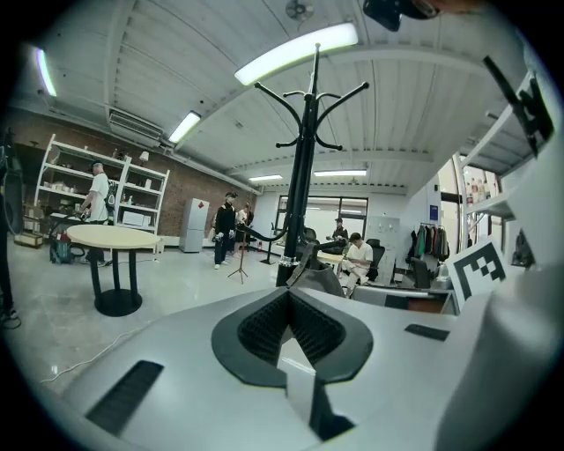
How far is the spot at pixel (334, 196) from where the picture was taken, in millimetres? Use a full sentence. The z-distance from the camera to the spot at pixel (334, 196) is 4272 mm.
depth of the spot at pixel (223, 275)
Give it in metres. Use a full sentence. From the lens, the spot at pixel (223, 275) is about 2.374 m away.
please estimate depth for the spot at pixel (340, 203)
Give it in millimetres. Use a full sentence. From the viewpoint of this photo, the spot at pixel (340, 203) is 4122 mm away.
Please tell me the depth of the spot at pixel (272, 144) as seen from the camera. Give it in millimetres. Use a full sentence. In camera coordinates, the spot at pixel (272, 144) has a depth of 2668 mm.
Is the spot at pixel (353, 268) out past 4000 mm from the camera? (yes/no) No
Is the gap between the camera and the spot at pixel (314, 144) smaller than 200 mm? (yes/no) No
